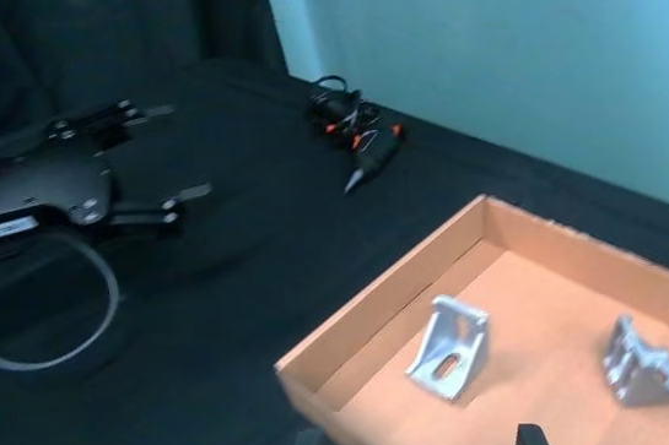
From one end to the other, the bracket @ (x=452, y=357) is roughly 56 mm.
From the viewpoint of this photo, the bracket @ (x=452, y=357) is 305 mm away.
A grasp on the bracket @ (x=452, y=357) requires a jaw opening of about 40 mm.
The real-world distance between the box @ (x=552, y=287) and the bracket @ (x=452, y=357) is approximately 97 mm.
